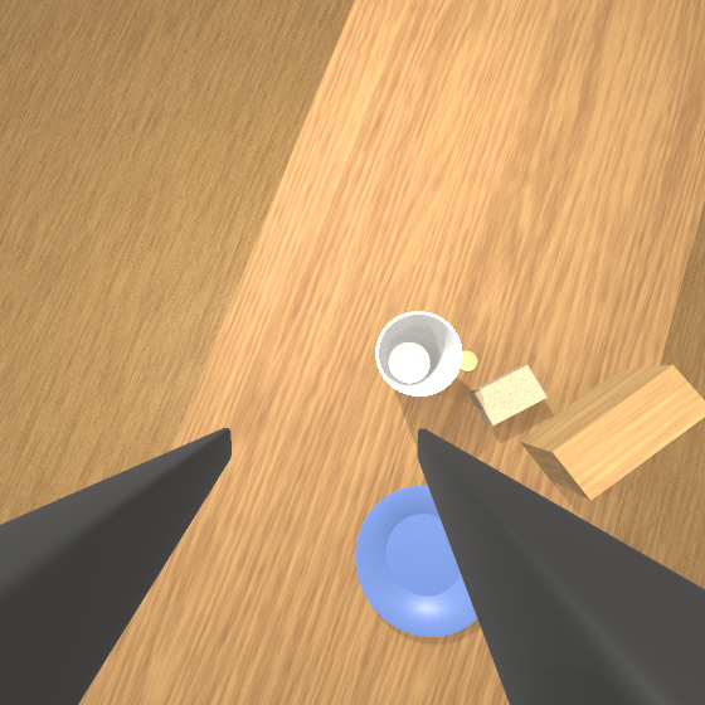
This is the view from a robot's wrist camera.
| lens-to-block at (614, 428) distance (cm) | 30 |
| direct distance the spot at (223, 50)–the cup at (418, 354) (cm) | 197 |
| the coin at (468, 361) depth from viewpoint (cm) | 39 |
| d(the coin at (468, 361), the spot at (33, 439)) (cm) | 183 |
| range to the plate at (412, 567) (cm) | 36 |
| which nearer the spot at (608, 43) vs the spot at (343, 601) | spot at (343, 601) |
| measured distance the plate at (412, 567) to the box at (507, 395) (cm) | 21 |
| the cup at (418, 354) camera range (cm) | 39 |
